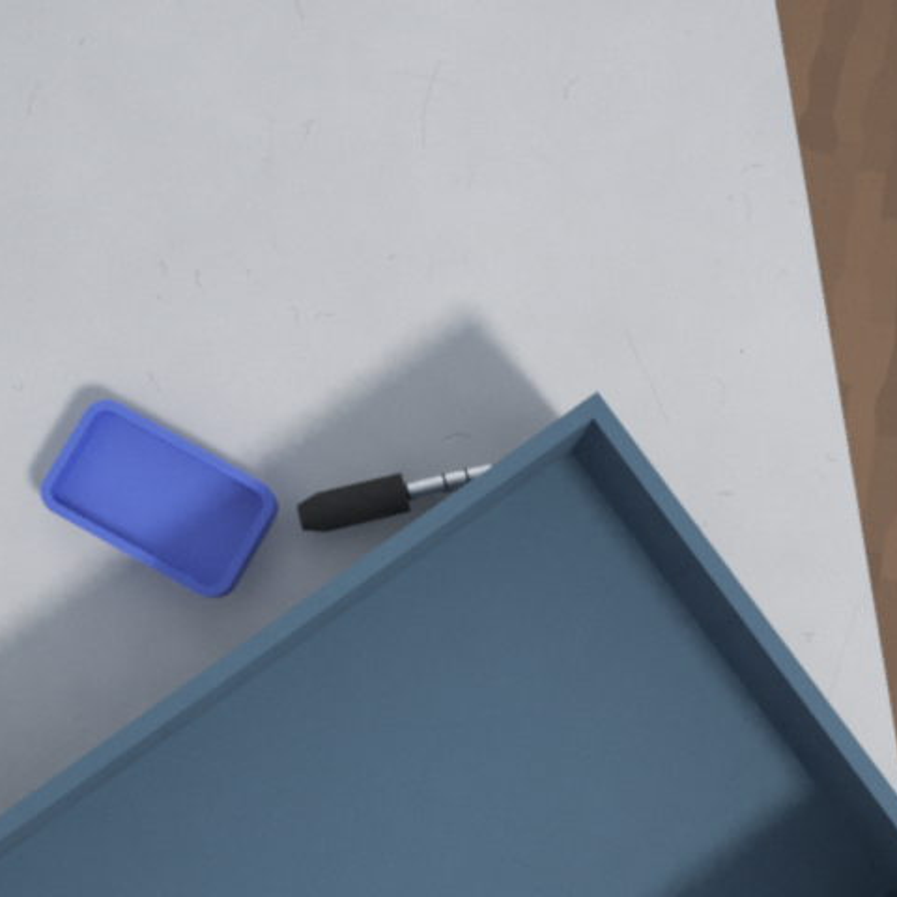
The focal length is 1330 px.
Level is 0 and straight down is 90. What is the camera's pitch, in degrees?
Around 81 degrees

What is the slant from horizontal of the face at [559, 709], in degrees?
Around 0 degrees

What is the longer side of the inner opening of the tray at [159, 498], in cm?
Around 6.3 cm

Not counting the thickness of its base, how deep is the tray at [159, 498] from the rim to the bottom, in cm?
Around 1.0 cm

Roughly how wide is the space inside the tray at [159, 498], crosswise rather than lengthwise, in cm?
Around 3.4 cm

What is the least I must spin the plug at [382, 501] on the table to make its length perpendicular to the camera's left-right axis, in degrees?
Around 72 degrees

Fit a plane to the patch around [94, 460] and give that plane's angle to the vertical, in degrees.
Around 89 degrees

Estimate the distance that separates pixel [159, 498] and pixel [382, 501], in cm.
Around 7.4 cm

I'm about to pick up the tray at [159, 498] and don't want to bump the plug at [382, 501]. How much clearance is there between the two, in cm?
Around 0.7 cm

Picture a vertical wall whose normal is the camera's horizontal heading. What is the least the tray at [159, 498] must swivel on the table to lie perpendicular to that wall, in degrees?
Around 66 degrees

